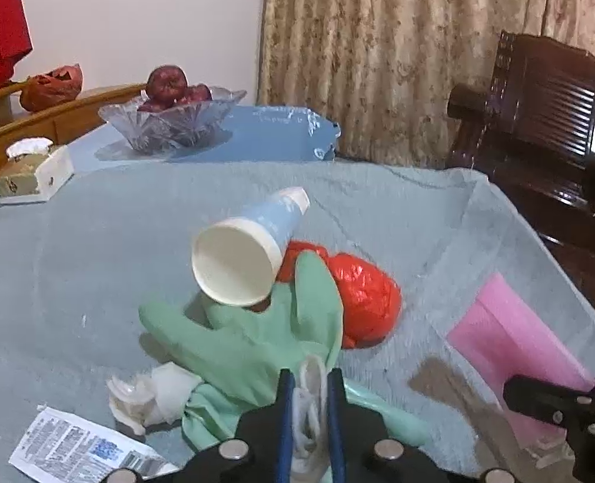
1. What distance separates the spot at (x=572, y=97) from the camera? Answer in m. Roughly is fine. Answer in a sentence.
From the viewpoint of this photo, the spot at (x=572, y=97) is 1.27 m away.
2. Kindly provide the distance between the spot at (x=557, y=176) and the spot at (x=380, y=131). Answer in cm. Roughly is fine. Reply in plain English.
Straight-line distance, the spot at (x=557, y=176) to the spot at (x=380, y=131): 113 cm.
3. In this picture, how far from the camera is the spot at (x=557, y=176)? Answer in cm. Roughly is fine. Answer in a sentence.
Looking through the camera, the spot at (x=557, y=176) is about 127 cm away.
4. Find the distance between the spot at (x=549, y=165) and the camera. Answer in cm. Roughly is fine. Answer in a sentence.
The z-distance from the camera to the spot at (x=549, y=165) is 139 cm.
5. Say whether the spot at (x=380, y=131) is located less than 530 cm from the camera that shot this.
yes
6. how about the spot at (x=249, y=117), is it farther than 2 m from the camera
no
